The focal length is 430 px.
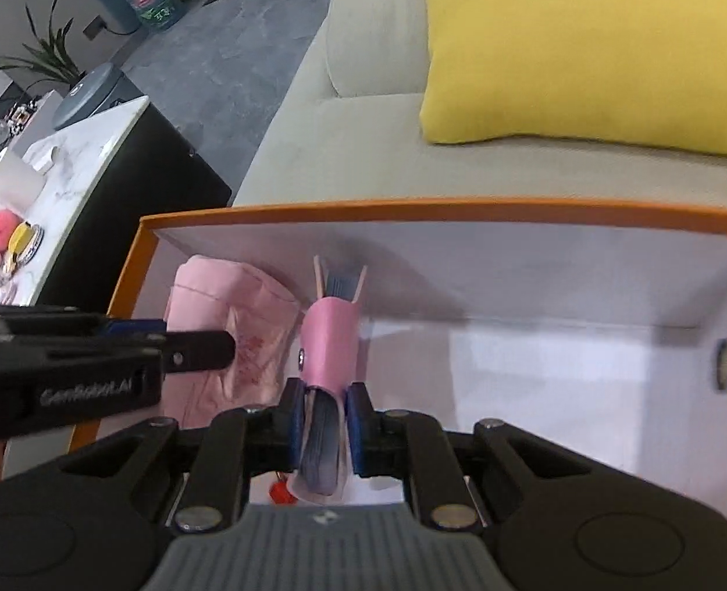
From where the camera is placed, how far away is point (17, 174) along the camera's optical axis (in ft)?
1.924

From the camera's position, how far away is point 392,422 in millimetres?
95

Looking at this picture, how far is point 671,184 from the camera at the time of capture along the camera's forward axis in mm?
202

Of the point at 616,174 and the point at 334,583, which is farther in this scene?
the point at 616,174

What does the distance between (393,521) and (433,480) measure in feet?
0.046

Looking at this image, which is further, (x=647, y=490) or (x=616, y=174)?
(x=616, y=174)

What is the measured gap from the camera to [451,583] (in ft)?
0.141

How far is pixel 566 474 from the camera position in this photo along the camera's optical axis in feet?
0.230

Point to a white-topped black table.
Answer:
[61, 175]

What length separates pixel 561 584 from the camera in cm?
4.1

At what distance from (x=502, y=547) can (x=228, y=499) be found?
0.042 m

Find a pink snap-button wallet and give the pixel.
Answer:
[332,333]

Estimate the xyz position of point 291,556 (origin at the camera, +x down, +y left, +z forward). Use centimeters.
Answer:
(3.4, 0.9, 4.8)

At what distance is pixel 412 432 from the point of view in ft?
0.287

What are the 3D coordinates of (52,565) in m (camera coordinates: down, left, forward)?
(0.036, 0.039, 0.036)

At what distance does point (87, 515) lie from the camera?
0.158ft

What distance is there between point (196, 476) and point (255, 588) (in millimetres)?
28

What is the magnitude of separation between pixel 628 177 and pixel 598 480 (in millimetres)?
220

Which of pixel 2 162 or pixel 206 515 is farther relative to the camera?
pixel 2 162
